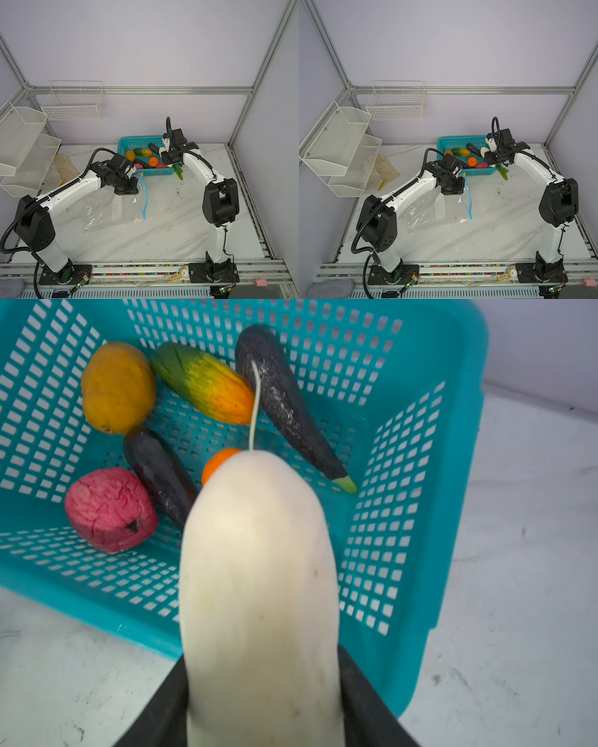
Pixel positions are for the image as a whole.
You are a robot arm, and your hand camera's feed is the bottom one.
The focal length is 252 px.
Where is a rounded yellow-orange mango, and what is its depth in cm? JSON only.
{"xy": [117, 386], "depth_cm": 23.1}
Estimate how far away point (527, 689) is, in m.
0.22
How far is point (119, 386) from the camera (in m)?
0.23
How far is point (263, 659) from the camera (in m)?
0.07
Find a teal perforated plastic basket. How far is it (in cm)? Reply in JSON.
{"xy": [452, 415], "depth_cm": 15.5}
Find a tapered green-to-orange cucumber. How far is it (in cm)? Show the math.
Pixel: (203, 382)
Endpoints: (159, 347), (251, 416)
Apparent size = √((251 - 159)² + (416 - 347)²) = 115 px
Real size ≈ 11.2 cm
Distance from the camera = focal length × real size / apparent size = 252 × 11.2 / 115 = 24.5 cm
